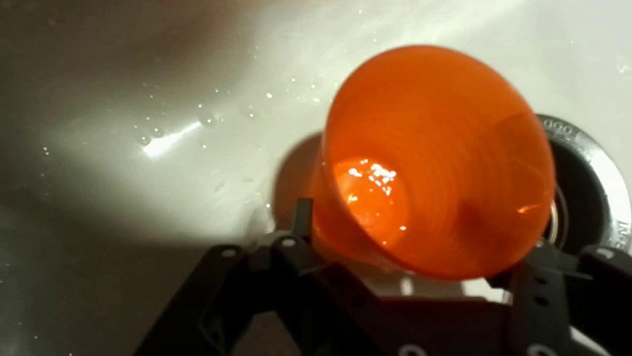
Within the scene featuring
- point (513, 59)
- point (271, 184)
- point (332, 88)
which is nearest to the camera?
point (271, 184)

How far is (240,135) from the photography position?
0.184 metres

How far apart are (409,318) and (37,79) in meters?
0.186

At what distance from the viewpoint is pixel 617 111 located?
0.806 ft

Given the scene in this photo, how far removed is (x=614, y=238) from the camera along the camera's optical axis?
0.225m

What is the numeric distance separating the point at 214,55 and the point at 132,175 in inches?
2.90

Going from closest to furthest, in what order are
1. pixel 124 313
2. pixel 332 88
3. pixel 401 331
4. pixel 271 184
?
pixel 401 331
pixel 124 313
pixel 271 184
pixel 332 88

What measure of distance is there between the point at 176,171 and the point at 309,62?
93 millimetres

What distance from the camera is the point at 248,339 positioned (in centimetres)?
16.5

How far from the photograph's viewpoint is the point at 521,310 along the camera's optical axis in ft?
0.268

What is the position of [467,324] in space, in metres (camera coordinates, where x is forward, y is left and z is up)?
(0.087, -0.036, -0.035)

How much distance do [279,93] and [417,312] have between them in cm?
13.8

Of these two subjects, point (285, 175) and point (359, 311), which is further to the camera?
point (285, 175)

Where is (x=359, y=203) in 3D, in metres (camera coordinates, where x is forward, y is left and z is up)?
(0.184, -0.021, -0.013)

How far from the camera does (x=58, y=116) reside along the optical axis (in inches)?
6.46

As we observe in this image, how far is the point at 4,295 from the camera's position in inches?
5.69

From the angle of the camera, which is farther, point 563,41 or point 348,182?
point 563,41

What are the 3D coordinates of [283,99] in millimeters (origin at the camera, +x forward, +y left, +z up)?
(194, 19, 43)

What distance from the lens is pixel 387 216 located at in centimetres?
18.5

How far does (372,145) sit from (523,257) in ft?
0.289

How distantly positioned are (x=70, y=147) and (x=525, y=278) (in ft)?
0.601

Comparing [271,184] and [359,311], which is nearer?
[359,311]

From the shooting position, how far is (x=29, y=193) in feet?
0.508
